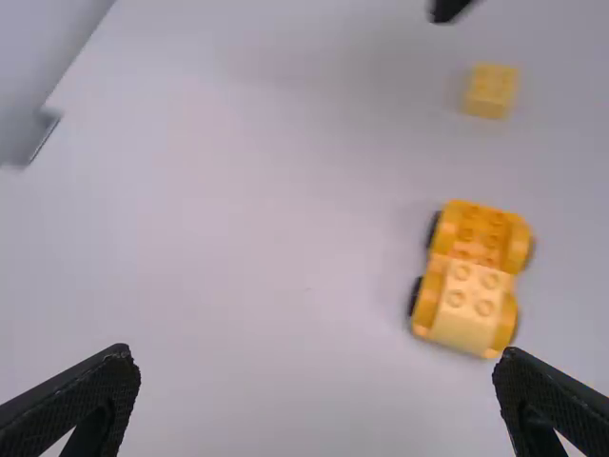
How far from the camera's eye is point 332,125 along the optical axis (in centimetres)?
31.1

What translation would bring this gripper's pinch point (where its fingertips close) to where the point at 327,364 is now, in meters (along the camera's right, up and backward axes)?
(0.009, -0.053, -0.151)

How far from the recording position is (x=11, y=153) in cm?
36.9

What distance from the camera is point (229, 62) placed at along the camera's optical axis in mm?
354

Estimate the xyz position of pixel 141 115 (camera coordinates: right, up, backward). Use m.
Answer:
(-0.161, 0.109, -0.347)

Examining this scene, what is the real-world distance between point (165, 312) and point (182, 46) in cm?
26.7

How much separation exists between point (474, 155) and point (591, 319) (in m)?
0.135

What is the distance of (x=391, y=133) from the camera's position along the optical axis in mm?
300

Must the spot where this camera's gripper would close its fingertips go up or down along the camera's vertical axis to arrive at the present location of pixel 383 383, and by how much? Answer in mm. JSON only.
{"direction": "down", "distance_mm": 62}

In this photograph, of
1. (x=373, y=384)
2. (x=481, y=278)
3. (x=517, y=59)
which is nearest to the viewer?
(x=481, y=278)

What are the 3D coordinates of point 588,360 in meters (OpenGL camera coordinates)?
(0.168, -0.078, -0.225)

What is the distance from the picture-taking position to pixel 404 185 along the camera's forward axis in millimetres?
283

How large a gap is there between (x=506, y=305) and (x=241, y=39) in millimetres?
330

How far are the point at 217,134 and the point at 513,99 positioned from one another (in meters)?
0.247

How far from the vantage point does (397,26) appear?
340mm

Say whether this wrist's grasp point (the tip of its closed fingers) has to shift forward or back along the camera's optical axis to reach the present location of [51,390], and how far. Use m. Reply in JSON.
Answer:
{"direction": "back", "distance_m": 0.028}

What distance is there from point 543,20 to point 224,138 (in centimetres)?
29.5

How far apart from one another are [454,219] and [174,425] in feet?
0.747

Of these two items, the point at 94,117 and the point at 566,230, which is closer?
the point at 566,230

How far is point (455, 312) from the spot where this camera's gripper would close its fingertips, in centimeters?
14.0

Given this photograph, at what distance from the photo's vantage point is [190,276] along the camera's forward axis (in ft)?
0.923

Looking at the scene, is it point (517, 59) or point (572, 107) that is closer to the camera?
point (572, 107)

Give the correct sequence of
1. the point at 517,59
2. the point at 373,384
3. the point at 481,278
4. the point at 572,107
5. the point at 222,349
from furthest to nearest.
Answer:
the point at 517,59 > the point at 572,107 > the point at 222,349 > the point at 373,384 > the point at 481,278

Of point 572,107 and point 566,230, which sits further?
point 572,107

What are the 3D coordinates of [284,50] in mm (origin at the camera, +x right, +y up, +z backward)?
(-27, 171, -349)

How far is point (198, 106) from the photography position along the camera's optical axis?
340 mm

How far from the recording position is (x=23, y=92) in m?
0.377
